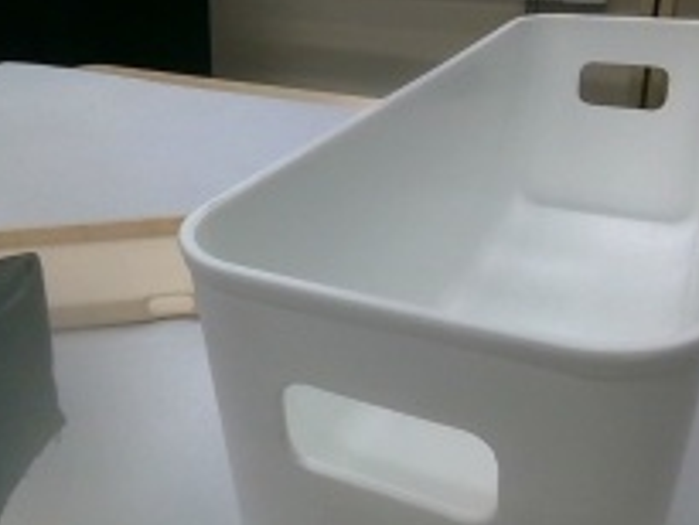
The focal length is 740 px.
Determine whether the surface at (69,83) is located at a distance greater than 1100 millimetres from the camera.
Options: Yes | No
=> No
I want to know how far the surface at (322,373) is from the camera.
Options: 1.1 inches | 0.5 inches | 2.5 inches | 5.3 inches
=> 5.3 inches
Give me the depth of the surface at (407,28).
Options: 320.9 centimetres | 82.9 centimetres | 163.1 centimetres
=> 163.1 centimetres
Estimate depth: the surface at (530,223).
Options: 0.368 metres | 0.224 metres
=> 0.368 metres
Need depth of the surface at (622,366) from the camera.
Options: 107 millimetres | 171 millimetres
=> 107 millimetres
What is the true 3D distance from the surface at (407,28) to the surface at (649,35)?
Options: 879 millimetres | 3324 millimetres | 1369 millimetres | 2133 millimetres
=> 1369 millimetres
